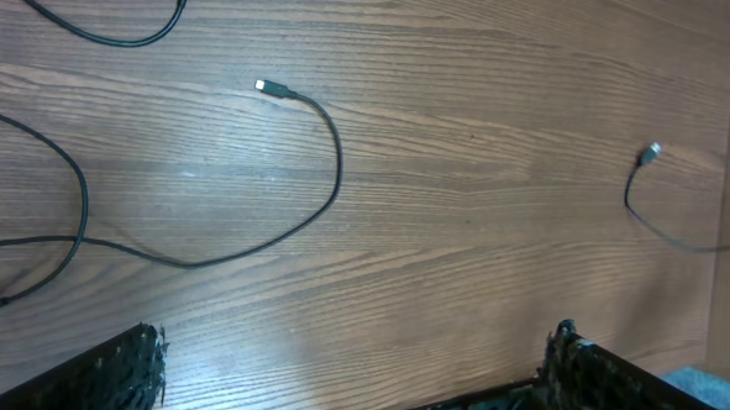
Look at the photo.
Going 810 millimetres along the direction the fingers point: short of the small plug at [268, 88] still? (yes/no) No.
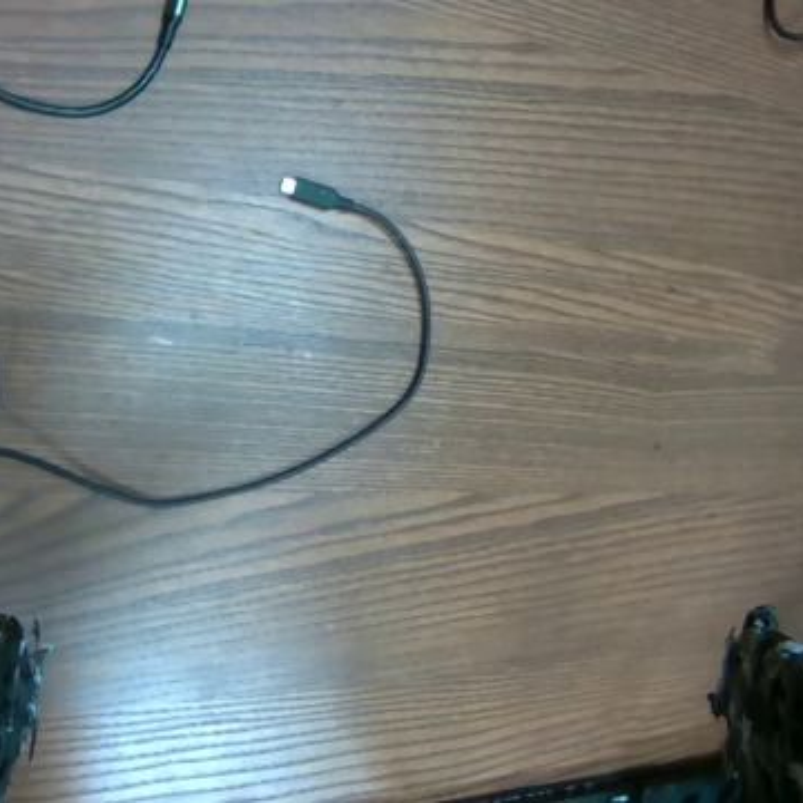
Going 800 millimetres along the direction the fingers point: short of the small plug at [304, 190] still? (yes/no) No.
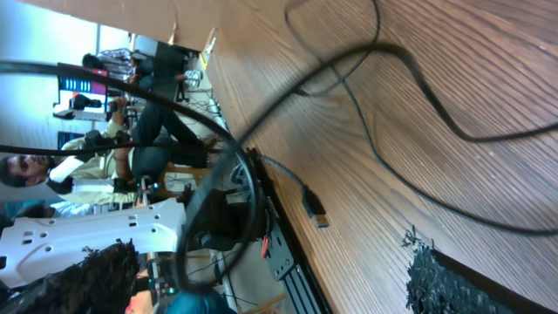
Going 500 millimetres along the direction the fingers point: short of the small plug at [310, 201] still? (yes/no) No.
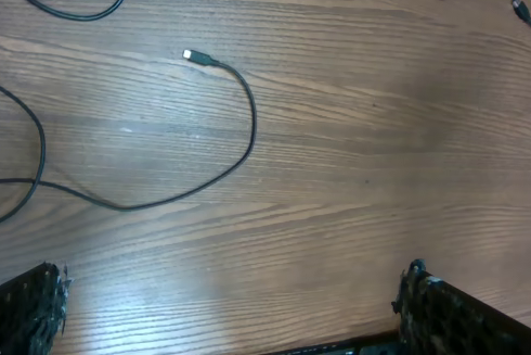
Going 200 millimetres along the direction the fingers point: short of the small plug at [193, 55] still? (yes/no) Yes.
